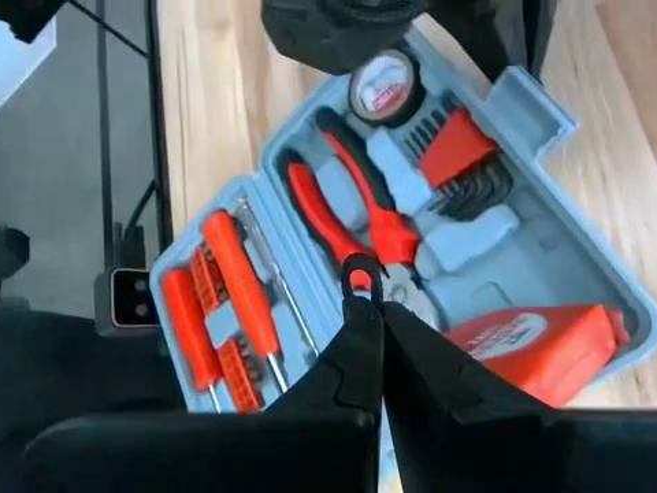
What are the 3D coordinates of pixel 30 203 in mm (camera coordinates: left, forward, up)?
(1487, 2270, 216)

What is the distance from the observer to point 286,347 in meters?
0.259

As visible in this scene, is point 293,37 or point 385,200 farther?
point 385,200

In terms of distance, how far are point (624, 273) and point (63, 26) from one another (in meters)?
2.852

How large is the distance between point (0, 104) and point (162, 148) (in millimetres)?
3012

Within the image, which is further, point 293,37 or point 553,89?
point 553,89

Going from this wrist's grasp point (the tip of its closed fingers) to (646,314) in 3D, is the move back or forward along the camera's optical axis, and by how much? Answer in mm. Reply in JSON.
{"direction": "forward", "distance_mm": 53}

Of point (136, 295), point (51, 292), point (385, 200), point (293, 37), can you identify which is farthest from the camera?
point (51, 292)

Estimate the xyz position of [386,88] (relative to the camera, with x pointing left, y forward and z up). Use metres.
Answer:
(-0.031, 0.235, 0.083)

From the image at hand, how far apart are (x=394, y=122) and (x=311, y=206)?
65 millimetres

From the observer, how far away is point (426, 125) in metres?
0.224

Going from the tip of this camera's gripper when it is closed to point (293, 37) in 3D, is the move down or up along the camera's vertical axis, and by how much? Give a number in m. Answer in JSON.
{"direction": "up", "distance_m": 0.089}

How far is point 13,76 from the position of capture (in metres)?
2.522

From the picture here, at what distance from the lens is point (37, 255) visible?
7.048 ft

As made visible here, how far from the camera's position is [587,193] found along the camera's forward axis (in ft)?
0.623

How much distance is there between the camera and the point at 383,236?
22.8 centimetres

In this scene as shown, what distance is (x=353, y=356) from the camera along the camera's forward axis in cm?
7.4

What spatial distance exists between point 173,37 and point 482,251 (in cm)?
34.6

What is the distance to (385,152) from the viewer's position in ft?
0.759

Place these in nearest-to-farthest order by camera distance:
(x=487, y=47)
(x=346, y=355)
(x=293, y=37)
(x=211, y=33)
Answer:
(x=346, y=355) → (x=293, y=37) → (x=487, y=47) → (x=211, y=33)

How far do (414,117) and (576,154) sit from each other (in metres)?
0.080

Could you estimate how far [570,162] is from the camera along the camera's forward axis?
19.6 centimetres

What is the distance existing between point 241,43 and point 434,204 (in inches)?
8.61

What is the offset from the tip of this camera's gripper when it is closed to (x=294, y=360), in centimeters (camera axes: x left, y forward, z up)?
(3.3, 14.5, -4.6)

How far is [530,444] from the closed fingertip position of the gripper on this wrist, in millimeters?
70

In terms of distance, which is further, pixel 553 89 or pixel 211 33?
pixel 211 33

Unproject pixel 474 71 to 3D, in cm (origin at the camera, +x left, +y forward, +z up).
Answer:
(-7.5, 22.7, 9.0)
